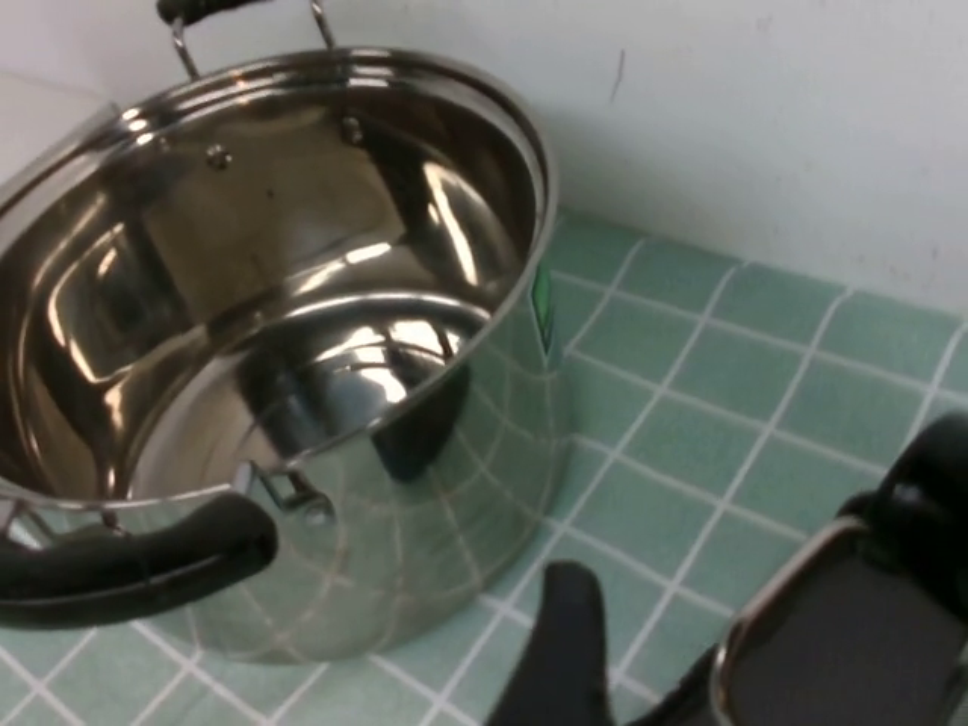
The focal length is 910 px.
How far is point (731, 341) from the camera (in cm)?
41.9
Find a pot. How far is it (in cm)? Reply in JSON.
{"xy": [283, 434], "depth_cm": 43.2}
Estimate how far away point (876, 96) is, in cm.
34.2
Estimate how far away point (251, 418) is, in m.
0.439
